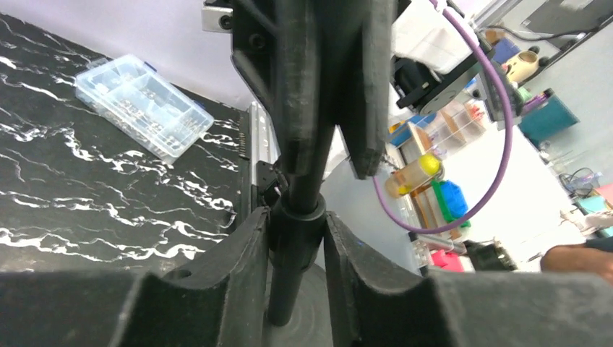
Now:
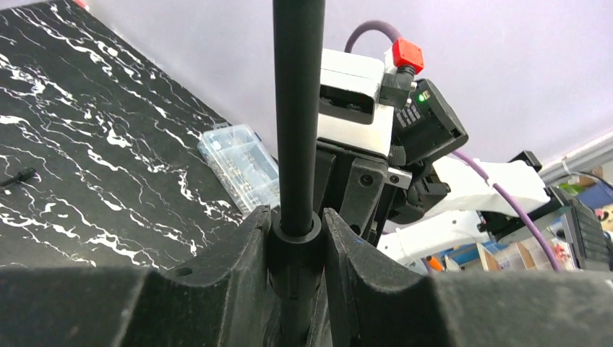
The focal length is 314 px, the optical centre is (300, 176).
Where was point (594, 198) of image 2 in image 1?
[500, 53]
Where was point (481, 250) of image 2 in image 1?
[413, 128]
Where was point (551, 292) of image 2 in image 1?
on the gripper
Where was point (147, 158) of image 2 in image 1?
[9, 126]
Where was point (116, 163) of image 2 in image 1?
out of view
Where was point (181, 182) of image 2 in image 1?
[71, 143]
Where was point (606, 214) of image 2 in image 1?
[509, 67]
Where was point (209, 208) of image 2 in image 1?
[118, 163]
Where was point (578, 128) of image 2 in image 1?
out of view
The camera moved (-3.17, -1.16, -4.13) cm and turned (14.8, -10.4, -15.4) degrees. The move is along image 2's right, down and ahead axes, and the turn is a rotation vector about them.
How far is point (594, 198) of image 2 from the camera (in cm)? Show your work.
Same point in image 1: (500, 53)
Lens distortion: small
Without the rotation = (500, 53) rotated by (-14.8, 10.4, 15.4) degrees = (597, 197)
Parallax in x = 597 - 594 = 3 px, too small to triangulate
Depth by eye: about 228.1 cm
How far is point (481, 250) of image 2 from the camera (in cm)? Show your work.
Same point in image 1: (413, 128)
Lens distortion: small
Without the rotation = (413, 128) rotated by (-14.8, 10.4, 15.4) degrees = (482, 251)
Parallax in x = 482 - 481 = 1 px, too small to triangulate
Depth by eye: about 247.5 cm
